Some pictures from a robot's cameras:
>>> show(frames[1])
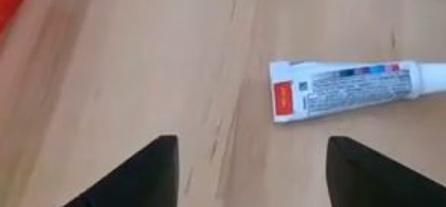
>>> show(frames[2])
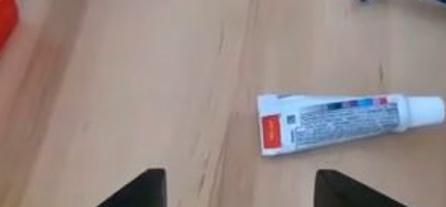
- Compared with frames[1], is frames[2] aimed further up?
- yes
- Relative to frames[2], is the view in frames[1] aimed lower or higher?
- lower
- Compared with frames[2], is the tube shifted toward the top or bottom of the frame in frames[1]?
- top
